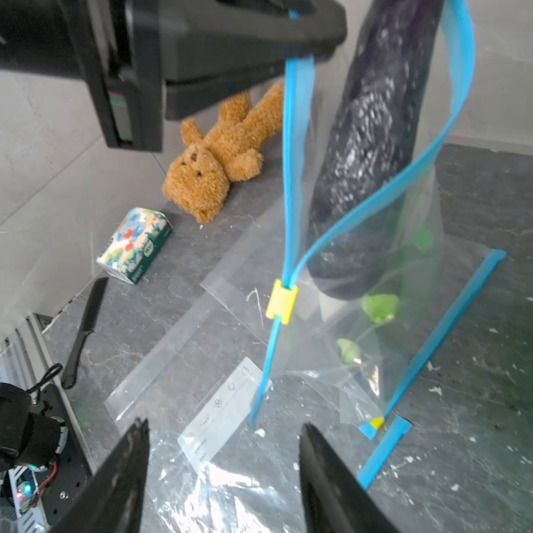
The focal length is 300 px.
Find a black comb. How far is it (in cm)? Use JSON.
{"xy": [85, 332], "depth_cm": 57.0}
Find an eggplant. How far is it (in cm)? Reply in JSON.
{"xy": [369, 137], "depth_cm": 11.6}
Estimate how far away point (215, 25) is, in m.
0.096
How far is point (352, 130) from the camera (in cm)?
11.9
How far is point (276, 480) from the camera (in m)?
0.330
